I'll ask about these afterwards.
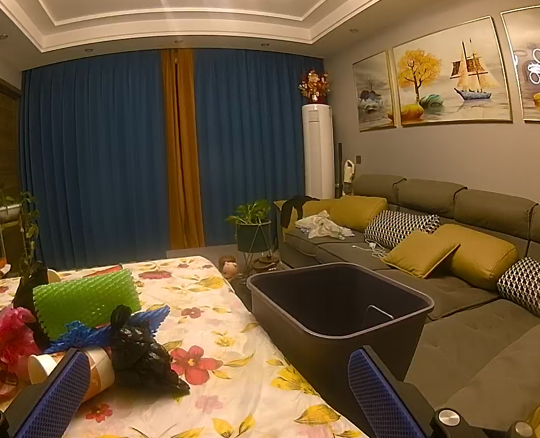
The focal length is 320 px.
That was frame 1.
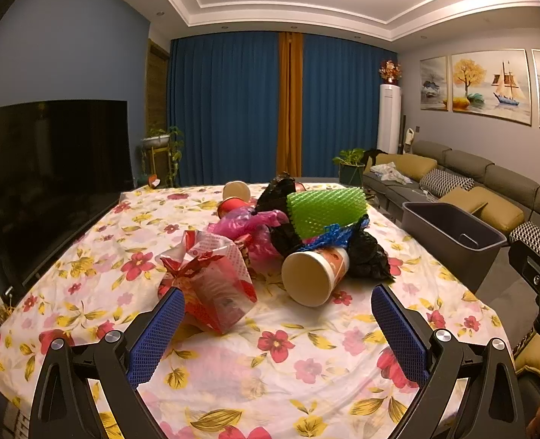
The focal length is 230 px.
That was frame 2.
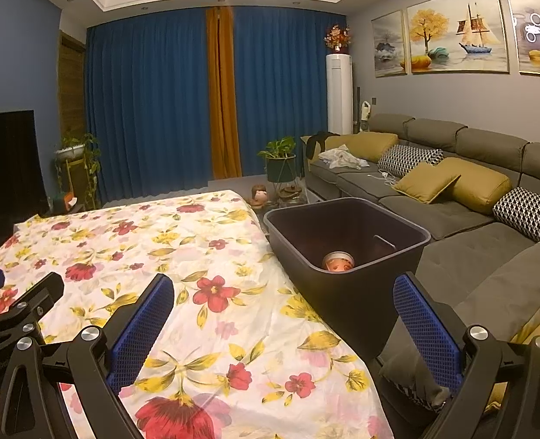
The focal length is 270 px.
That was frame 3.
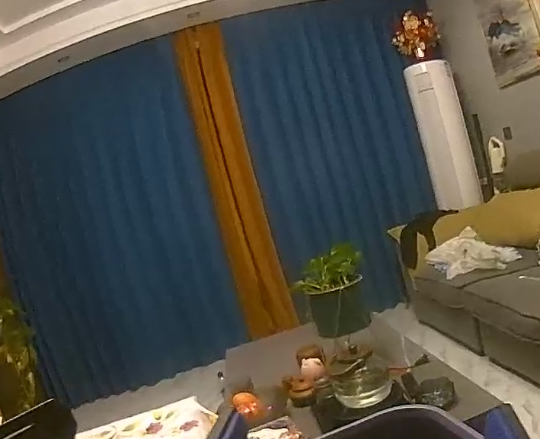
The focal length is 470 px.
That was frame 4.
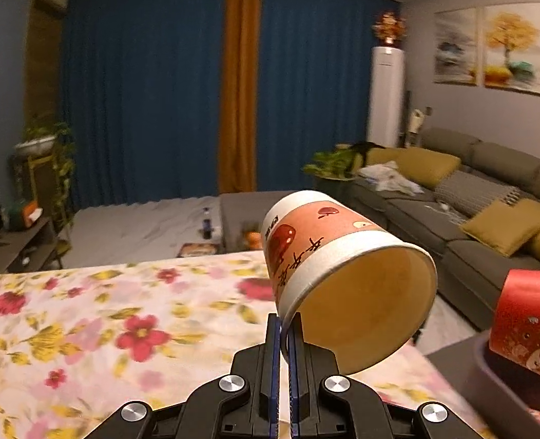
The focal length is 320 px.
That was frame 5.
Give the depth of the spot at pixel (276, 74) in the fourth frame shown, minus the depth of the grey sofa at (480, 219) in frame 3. 2.12m.
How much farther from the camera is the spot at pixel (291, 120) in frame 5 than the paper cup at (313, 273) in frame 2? 2.86m.
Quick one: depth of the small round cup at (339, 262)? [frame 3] Approx. 0.55m.
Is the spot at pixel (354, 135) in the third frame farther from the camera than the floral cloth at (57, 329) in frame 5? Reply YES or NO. YES.
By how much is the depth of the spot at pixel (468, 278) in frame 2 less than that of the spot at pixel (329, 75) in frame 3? 2.83m.
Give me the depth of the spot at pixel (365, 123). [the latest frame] Approx. 3.30m.
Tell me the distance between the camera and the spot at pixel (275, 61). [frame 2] Approx. 2.80m.
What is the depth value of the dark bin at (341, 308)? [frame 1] Approx. 0.57m.
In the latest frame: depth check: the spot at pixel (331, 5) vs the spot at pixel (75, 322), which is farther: The spot at pixel (331, 5).
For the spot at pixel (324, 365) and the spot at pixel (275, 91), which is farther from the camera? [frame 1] The spot at pixel (275, 91).
